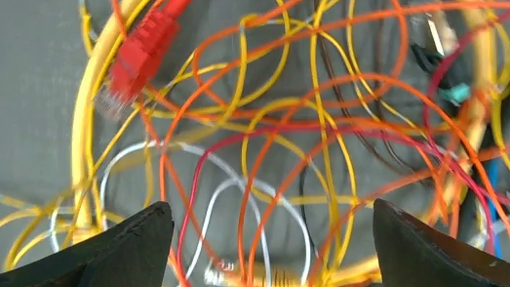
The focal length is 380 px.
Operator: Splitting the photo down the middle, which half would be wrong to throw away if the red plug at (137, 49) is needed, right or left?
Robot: left
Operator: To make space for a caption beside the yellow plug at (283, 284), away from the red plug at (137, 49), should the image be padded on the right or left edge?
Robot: right
